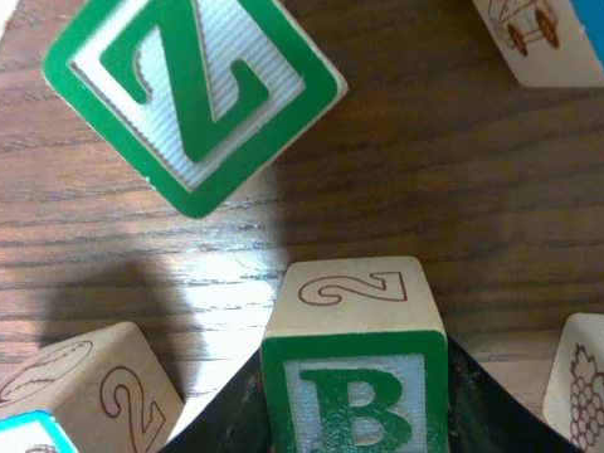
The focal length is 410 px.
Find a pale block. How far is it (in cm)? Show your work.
Position in the image: (354, 347)
Endpoints: (262, 357), (446, 353)
Size in pixels = sqrt((446 - 262)**2 + (357 - 353)**2) = 184 px
Physical size ~ 3.0 cm
Distance from the camera = focal length * physical size / size in pixels = 410 * 3.0 / 184 = 6.7 cm
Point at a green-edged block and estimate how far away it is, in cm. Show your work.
Position in the image: (356, 384)
Endpoints: (266, 394), (446, 390)
Size in pixels = sqrt((446 - 266)**2 + (394 - 390)**2) = 180 px
Physical size ~ 3.0 cm
Distance from the camera = focal length * physical size / size in pixels = 410 * 3.0 / 180 = 6.8 cm
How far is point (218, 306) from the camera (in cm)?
9.8
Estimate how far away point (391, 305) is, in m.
0.07
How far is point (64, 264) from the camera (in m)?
0.10
